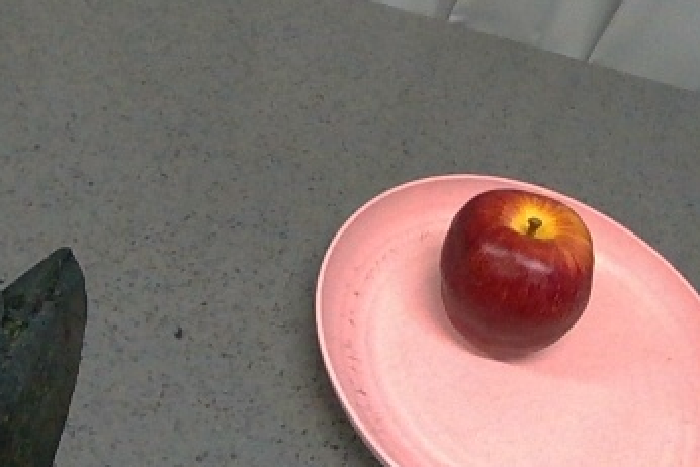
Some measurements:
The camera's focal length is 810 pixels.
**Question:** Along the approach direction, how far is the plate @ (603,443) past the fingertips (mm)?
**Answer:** 182 mm

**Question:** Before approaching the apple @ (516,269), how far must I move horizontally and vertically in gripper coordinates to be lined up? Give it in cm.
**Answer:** right by 7.3 cm / down by 17.8 cm

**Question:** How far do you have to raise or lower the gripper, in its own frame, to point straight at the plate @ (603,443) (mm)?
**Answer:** down by 261 mm

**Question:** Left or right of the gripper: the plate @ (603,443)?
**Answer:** right

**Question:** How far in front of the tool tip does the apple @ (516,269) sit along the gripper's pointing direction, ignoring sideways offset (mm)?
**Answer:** 213 mm

